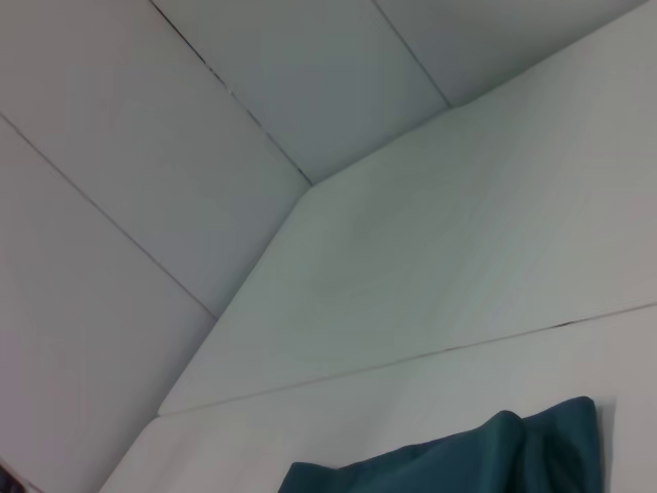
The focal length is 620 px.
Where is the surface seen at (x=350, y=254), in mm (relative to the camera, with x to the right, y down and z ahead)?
(23, 7, 892)

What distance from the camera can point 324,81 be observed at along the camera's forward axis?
109.7 centimetres

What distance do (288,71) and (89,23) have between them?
0.34 meters

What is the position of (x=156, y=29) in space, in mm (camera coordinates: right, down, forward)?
(-319, -394, 1124)

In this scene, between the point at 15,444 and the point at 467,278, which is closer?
the point at 467,278

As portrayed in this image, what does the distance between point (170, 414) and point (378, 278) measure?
15.45 inches

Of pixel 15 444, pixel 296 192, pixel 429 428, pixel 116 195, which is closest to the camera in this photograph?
pixel 429 428

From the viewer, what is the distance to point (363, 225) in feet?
3.09

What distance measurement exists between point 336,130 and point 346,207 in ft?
0.65

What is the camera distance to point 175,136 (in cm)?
112.5

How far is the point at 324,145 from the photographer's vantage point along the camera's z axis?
1.22 metres

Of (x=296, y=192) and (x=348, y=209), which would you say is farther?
(x=296, y=192)

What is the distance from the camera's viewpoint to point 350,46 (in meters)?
1.02

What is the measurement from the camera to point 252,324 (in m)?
0.96

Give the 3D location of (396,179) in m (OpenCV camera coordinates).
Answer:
(0.099, -0.111, 0.987)

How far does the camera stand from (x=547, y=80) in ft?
2.80

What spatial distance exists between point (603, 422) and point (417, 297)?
0.29 m

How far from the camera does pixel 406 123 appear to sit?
3.613 feet

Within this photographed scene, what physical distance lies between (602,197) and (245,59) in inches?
29.40

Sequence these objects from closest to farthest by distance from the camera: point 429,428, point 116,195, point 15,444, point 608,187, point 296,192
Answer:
point 429,428 → point 608,187 → point 15,444 → point 116,195 → point 296,192

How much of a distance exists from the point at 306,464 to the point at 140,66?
2.627 ft

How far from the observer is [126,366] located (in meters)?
1.00

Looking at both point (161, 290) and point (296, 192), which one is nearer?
point (161, 290)
